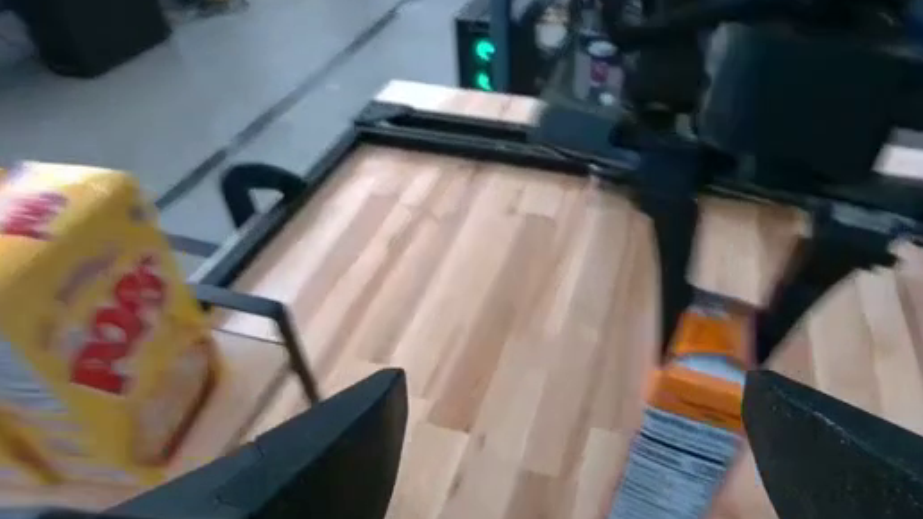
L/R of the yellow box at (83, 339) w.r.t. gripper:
left
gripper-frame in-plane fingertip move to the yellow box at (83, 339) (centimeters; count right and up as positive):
(-17.2, -3.0)
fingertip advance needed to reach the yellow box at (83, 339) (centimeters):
9.2
